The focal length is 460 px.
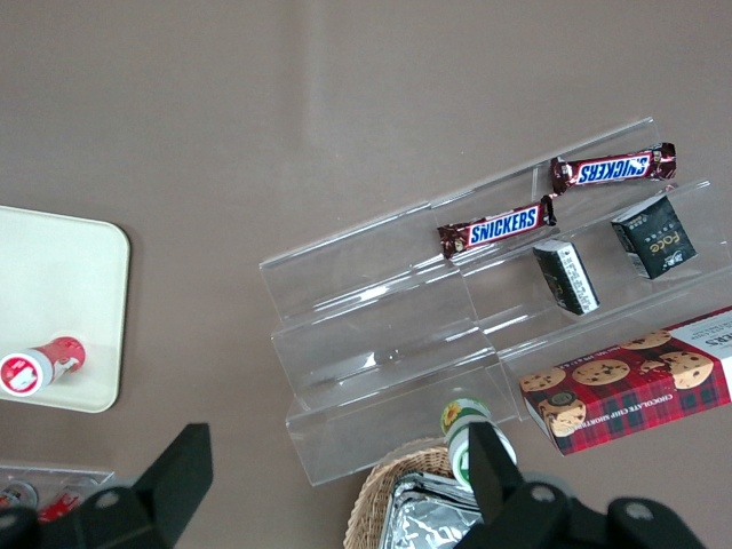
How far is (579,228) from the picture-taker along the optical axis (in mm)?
545

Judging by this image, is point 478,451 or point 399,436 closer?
point 478,451

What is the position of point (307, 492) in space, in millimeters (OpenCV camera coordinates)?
(-91, 304, 626)

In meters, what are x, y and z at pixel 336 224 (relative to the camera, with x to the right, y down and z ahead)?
(-0.046, -0.059, 0.578)

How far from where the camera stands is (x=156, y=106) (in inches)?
22.19

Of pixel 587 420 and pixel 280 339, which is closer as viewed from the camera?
pixel 587 420

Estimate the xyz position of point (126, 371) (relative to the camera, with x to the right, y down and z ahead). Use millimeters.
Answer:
(-327, 133, 605)

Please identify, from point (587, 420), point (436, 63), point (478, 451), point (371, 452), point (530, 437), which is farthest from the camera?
point (530, 437)

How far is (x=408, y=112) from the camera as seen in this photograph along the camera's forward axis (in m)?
0.563

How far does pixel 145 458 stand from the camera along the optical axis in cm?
62.1

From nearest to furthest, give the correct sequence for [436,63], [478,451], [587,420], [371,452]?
[478,451], [587,420], [371,452], [436,63]

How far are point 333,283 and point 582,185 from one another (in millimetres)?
327

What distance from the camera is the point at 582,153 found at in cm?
56.4

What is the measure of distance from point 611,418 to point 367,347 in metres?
0.295

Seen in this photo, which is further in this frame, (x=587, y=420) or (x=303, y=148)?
(x=303, y=148)

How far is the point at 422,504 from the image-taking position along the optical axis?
0.538m

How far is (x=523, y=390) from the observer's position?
0.484 meters

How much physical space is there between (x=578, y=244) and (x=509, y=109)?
0.191 metres

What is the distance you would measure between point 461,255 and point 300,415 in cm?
26.2

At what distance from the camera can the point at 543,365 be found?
0.556m

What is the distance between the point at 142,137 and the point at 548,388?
0.552 m

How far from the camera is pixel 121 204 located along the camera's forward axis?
1.900ft

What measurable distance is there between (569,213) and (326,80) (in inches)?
13.34
